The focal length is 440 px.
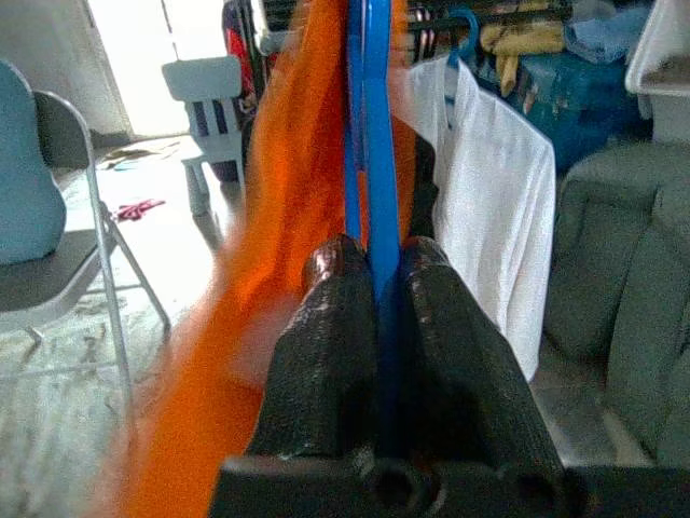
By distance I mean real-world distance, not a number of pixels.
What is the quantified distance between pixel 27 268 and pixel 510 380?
1106 millimetres

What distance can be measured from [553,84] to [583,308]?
49.9 centimetres

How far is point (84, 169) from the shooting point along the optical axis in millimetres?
954

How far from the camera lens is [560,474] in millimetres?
57

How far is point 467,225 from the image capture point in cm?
75.7

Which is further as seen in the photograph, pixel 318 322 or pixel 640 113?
pixel 640 113

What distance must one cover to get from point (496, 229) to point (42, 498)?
104.6 cm

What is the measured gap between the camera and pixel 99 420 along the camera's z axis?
102.2 centimetres

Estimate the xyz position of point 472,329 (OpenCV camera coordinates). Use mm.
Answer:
(19, 11, 65)

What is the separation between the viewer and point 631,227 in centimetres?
82.8

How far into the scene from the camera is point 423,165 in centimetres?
62.5

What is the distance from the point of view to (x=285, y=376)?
6.0 cm

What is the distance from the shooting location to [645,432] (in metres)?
0.850

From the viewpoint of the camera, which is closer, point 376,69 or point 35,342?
point 376,69

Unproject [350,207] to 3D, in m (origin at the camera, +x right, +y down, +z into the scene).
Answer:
(0.001, -0.014, 0.136)

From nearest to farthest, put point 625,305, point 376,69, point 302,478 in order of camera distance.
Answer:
point 302,478 < point 376,69 < point 625,305

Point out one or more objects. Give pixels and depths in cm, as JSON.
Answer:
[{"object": "white shirt", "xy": [490, 183], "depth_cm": 73.3}]

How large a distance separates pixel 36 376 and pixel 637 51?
1609 mm
